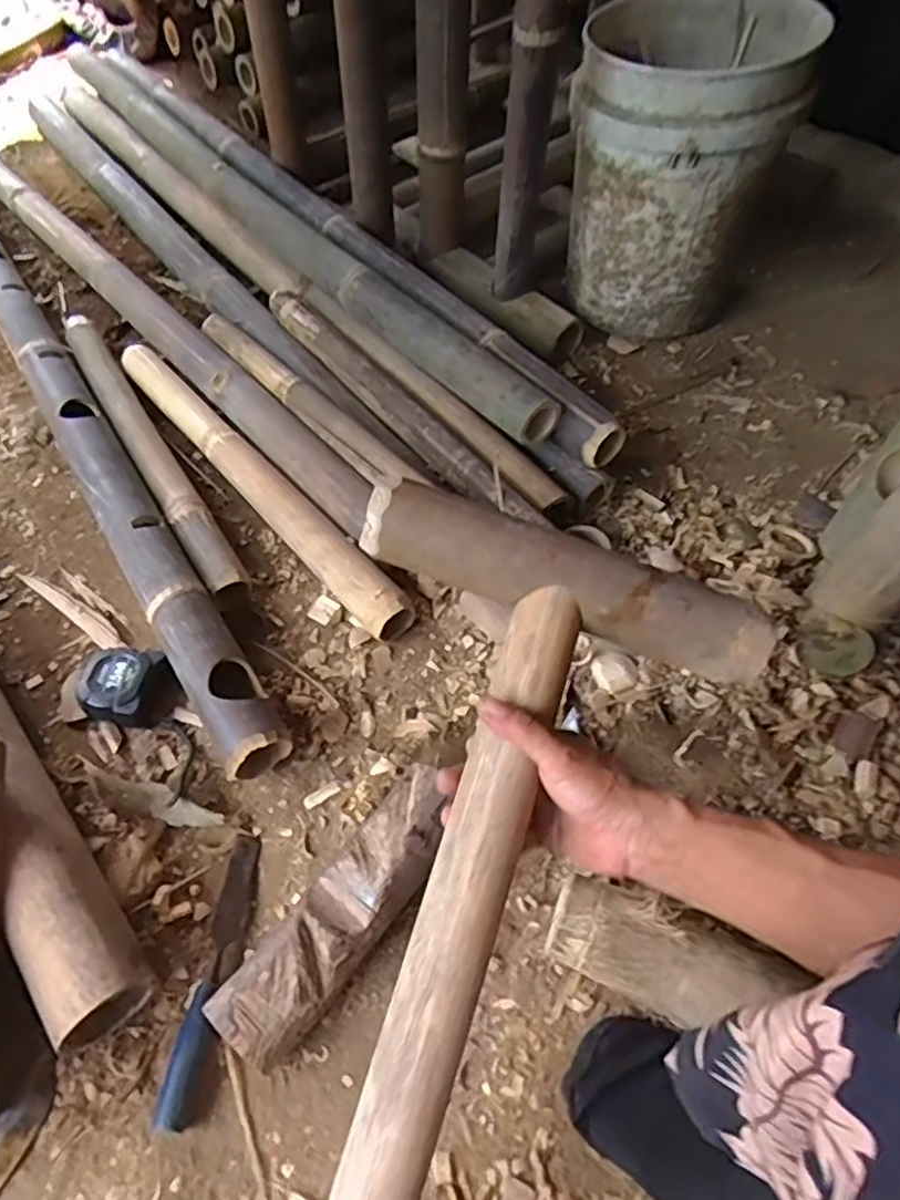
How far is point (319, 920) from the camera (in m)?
0.577
